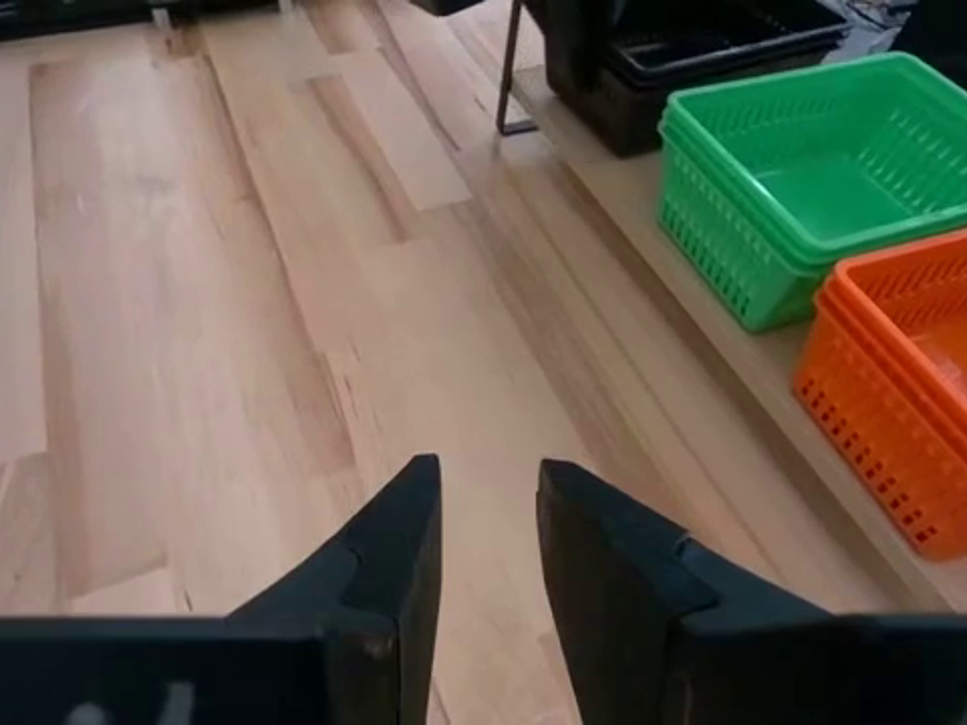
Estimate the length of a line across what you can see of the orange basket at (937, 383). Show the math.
Real size ≈ 12.3 cm
Edge pixels: (938, 238), (938, 558)
Size in the image = 558 - 238 = 320 px
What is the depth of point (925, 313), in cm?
29.0
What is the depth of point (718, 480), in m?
0.322
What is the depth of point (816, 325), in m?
0.268
